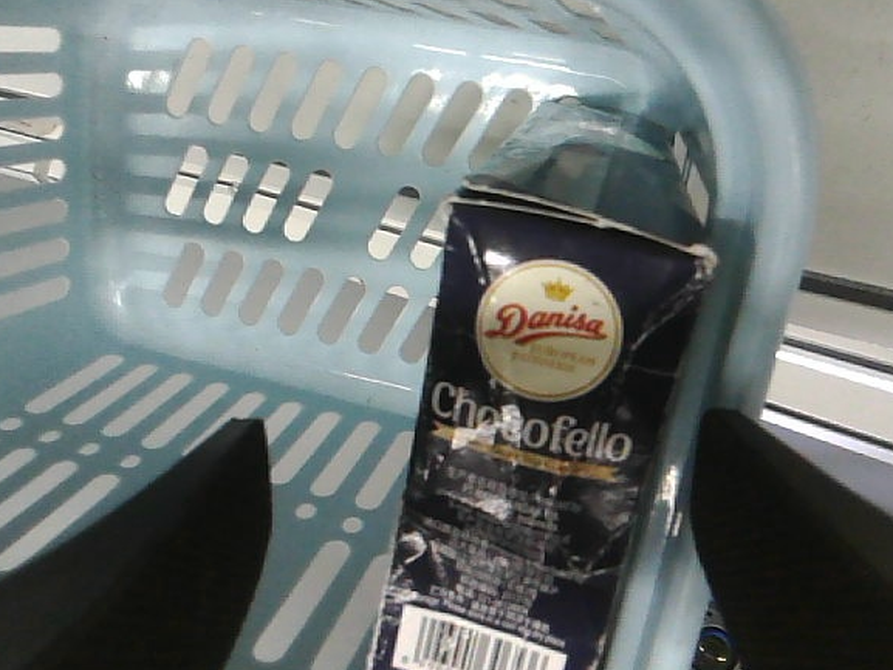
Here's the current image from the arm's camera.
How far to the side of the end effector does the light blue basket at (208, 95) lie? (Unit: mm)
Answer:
103 mm to the left
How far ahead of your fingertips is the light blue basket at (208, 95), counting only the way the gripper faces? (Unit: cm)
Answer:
20.6 cm
